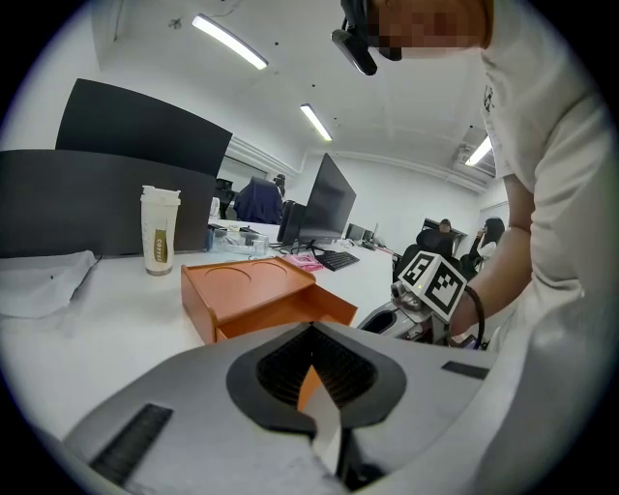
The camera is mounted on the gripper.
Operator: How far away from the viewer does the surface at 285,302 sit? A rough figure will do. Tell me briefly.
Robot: The distance from the camera to the surface at 285,302 is 33 cm.
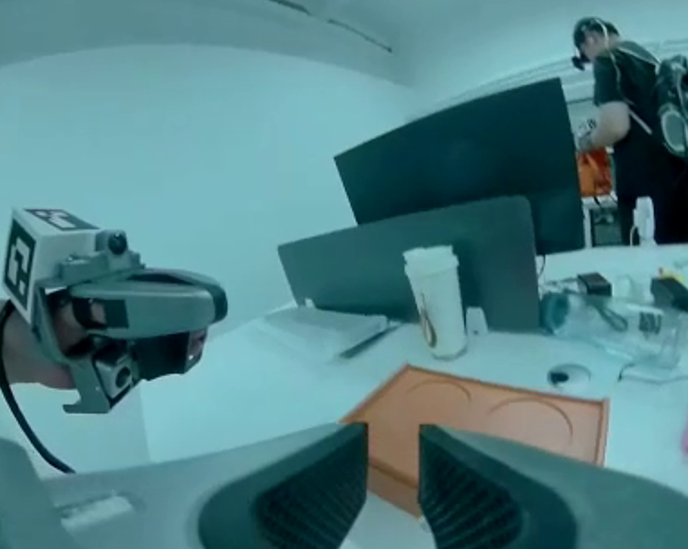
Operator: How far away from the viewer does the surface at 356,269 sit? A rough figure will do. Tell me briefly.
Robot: The distance from the camera to the surface at 356,269 is 71 cm.
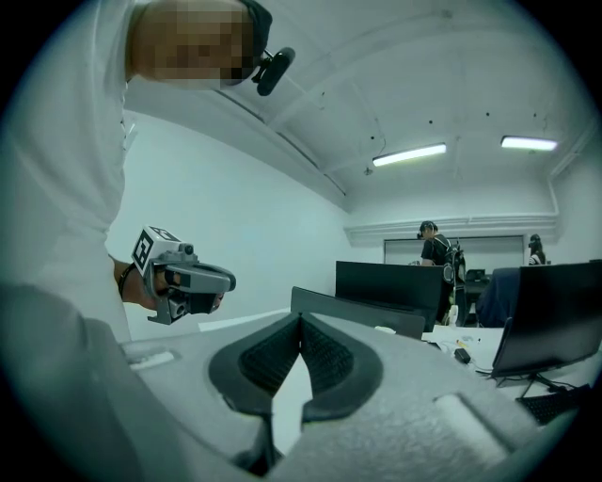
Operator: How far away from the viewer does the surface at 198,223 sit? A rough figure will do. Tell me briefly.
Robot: The distance from the camera to the surface at 198,223 is 126 cm.
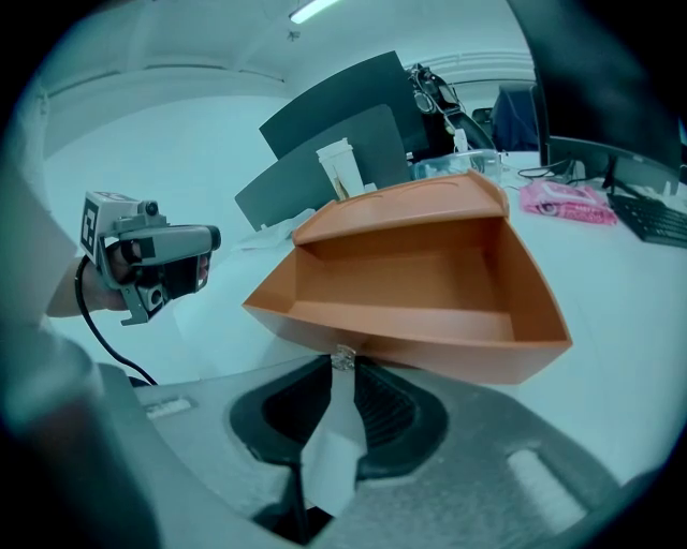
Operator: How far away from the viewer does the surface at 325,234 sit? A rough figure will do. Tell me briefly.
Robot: The distance from the camera to the surface at 325,234 is 19 cm.
